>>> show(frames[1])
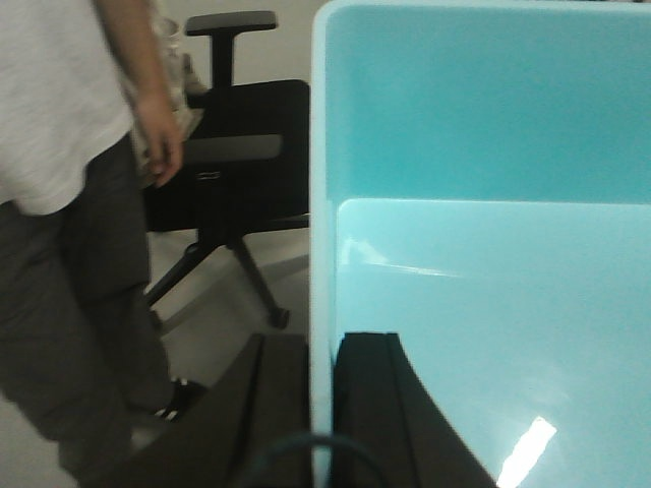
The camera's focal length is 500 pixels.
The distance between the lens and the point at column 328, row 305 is 4 in.
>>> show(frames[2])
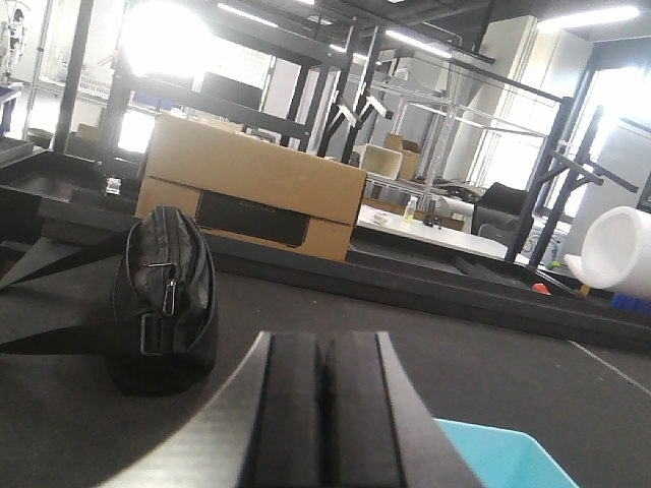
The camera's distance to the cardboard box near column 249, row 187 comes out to 44 in.
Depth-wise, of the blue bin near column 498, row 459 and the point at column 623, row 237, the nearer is the blue bin near column 498, row 459.
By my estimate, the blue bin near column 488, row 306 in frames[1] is 9 in from the camera.
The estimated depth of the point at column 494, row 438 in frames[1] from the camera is 8 in.
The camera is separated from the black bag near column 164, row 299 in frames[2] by 23 in.
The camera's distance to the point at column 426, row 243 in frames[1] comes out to 10 in.
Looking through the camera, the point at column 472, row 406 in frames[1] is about 8 in away.
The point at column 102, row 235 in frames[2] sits 40 in from the camera.
